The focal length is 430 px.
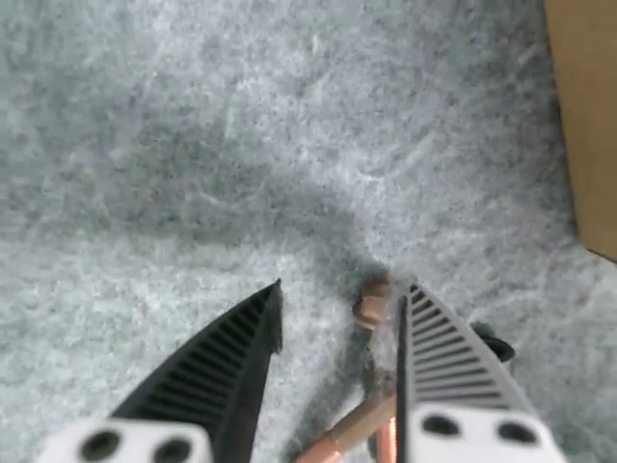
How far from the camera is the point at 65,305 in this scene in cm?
15.1

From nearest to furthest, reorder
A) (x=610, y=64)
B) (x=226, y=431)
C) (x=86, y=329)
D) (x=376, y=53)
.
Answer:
(x=226, y=431), (x=610, y=64), (x=376, y=53), (x=86, y=329)

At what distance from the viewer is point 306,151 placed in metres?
0.138

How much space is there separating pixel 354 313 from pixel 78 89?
112 millimetres

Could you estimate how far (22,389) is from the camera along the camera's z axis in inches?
6.28

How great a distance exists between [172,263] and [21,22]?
86 mm

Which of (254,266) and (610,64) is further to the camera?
(254,266)

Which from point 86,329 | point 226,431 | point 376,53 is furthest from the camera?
point 86,329

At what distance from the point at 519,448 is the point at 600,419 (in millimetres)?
119

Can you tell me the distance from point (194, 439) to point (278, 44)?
4.24 inches

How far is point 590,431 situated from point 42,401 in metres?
0.201

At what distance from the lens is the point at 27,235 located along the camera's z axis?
5.74 inches

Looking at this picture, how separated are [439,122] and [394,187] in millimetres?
24

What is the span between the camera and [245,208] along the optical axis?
0.142 meters

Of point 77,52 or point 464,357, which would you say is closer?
point 464,357

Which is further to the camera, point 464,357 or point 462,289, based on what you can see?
point 462,289

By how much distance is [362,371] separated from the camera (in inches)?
6.09

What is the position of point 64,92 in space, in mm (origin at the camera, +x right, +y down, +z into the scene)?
(-76, -43, 135)

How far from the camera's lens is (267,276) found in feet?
0.483

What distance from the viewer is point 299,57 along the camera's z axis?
131 mm

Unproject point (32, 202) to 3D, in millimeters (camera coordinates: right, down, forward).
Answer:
(-91, -10, 143)

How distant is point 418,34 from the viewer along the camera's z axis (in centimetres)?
12.9

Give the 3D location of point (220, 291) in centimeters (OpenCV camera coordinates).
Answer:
(-3.1, 2.1, 14.9)
